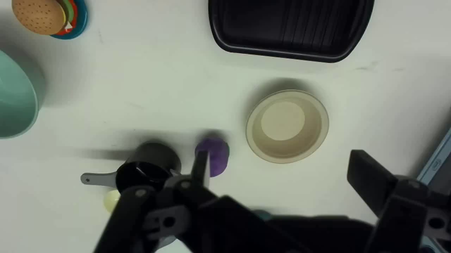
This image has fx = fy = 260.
**Question:** Does the white bowl located at column 287, row 127 span less than 0.4 metres in width? Answer in JSON.
**Answer:** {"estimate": true}

**Question:** Which direction, right or left, would a robot push the white bowl located at column 287, row 127 to get it to the purple plushie? Answer in JSON.
**Answer:** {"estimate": "left"}

